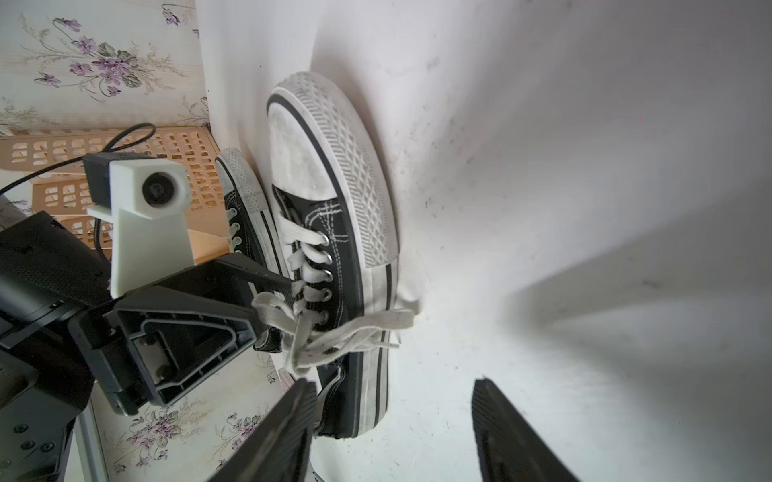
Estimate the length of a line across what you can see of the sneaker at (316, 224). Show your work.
Real size ≈ 23.4 cm
Opposite edges: (288, 78), (357, 435)
Apparent size = √((357 - 288)² + (435 - 78)²) = 364 px
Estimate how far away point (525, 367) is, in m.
0.110
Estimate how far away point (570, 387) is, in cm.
9.7
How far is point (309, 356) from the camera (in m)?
0.159
